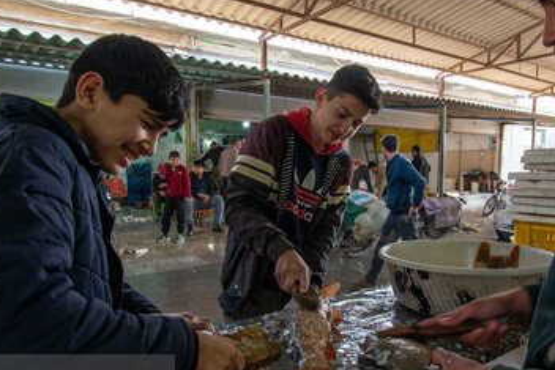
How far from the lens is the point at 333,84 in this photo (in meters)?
2.40

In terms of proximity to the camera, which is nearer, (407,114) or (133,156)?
(133,156)

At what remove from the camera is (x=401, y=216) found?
6.71 m

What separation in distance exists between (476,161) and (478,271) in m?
22.3

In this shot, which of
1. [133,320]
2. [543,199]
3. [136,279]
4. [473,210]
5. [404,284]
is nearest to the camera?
[133,320]

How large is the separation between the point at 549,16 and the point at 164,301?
5.20m

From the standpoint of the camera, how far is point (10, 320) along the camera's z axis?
0.87 metres

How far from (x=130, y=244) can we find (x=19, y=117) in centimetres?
785

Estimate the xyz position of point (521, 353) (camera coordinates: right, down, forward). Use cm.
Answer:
(133, 92, 226)

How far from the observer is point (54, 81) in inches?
370

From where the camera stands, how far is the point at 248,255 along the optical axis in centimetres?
231

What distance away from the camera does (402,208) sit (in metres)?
6.64

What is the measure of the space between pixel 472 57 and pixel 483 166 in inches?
471

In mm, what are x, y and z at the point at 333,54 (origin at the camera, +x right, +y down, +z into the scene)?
(1494, -3361, 11518)

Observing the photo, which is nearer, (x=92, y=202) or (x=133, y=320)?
(x=133, y=320)

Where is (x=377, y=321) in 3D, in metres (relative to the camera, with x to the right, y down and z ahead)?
(0.42, 0.57, 1.78)

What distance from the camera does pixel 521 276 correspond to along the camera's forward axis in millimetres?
1575

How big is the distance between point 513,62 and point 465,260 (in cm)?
1040

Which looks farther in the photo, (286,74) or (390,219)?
(286,74)

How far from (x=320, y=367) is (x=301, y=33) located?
892 cm

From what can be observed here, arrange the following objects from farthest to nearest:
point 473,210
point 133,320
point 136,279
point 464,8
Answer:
1. point 473,210
2. point 464,8
3. point 136,279
4. point 133,320

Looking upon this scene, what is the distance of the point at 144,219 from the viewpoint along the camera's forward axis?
11.7m

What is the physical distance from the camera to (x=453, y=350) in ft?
4.66
